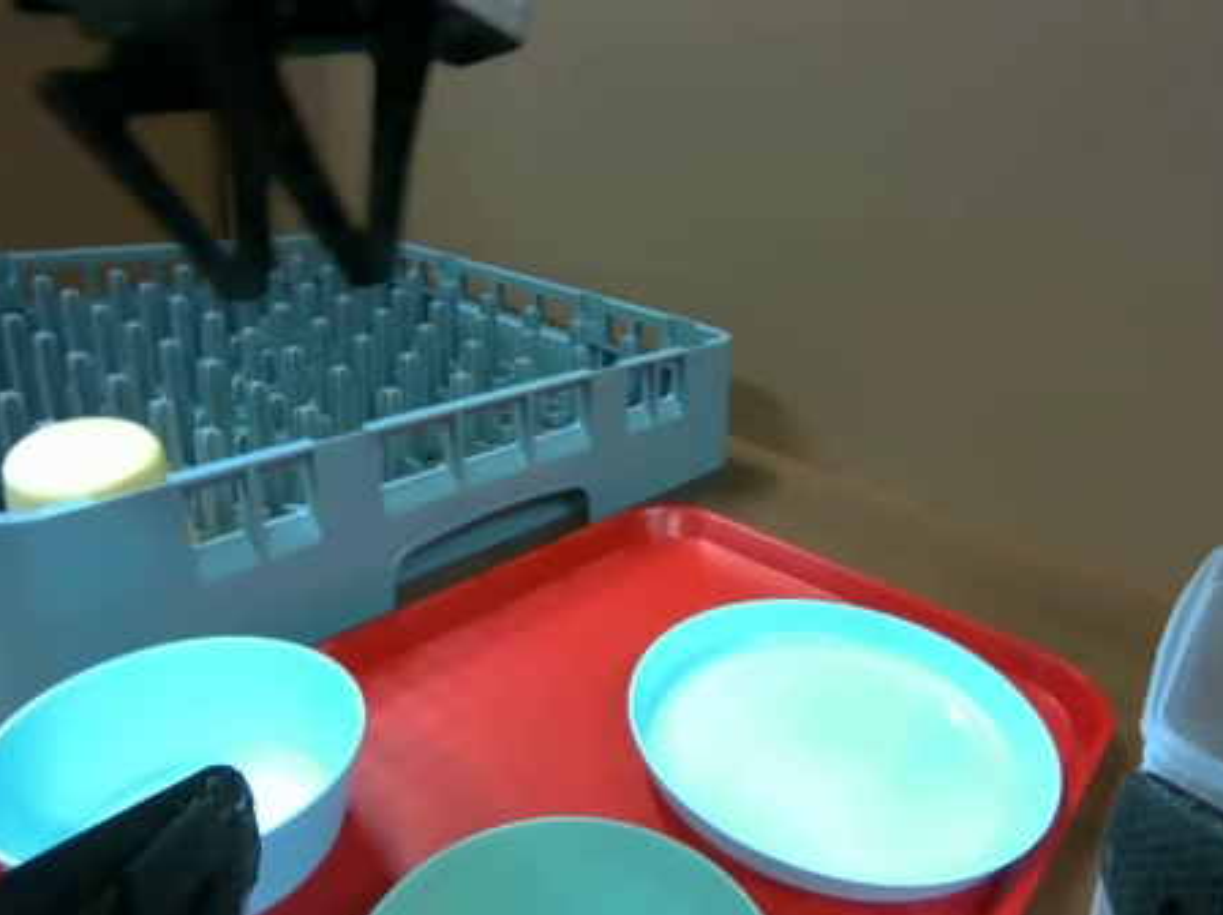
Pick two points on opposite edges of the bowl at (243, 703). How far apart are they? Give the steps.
True size ≈ 12.0 cm
Edge pixels: (0, 725), (348, 793)
Size in the image = √((348 - 0)² + (793 - 725)²) = 355 px
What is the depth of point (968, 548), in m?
0.595
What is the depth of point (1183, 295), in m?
0.524
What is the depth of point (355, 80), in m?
0.911
